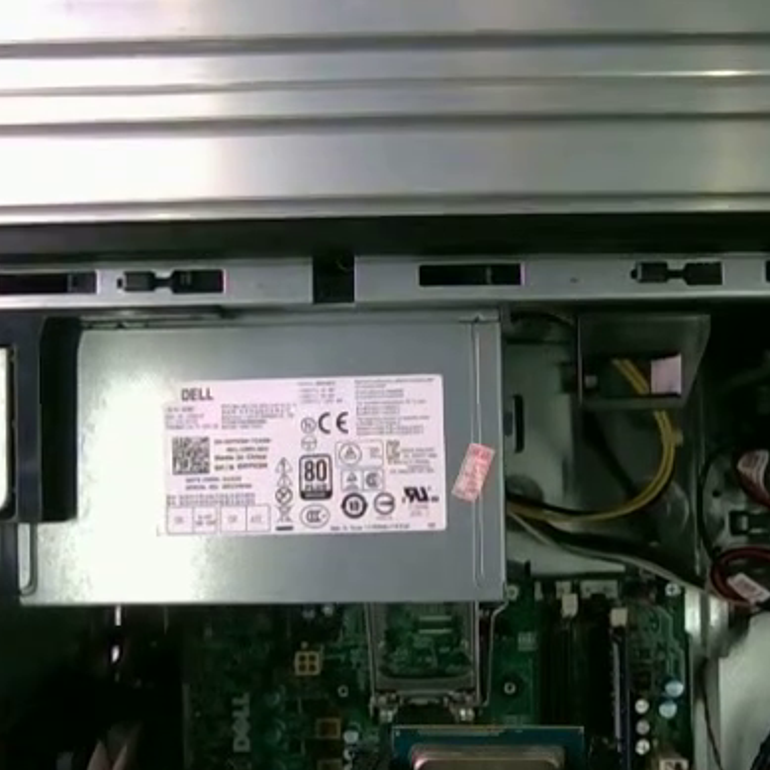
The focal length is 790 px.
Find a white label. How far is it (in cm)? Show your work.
Pixel: (270, 456)
Edge pixels: (167, 459), (444, 452)
Span in the image = √((444 − 167)² + (459 − 452)²) = 277 px
Actual span ≈ 7.6 cm
Depth = focal length × actual span ÷ span in the image = 790 × 7.6 ÷ 277 = 21.7 cm
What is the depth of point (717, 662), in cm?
36.2
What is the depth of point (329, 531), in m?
0.21
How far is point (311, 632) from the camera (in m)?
0.35
